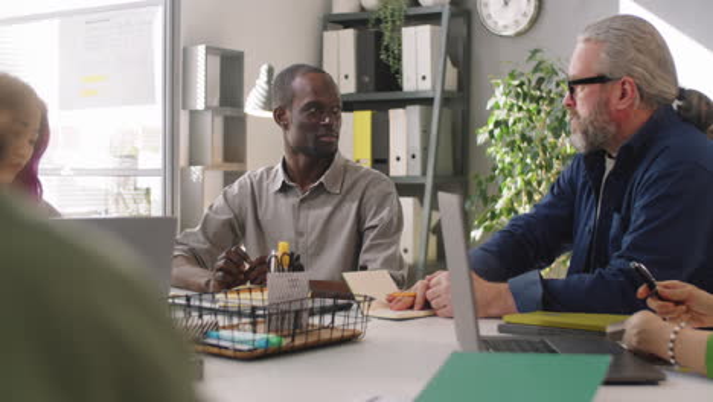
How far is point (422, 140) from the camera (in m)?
4.48
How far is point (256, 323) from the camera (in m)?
1.57
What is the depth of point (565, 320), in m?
1.68
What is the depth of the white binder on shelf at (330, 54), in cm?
468.0
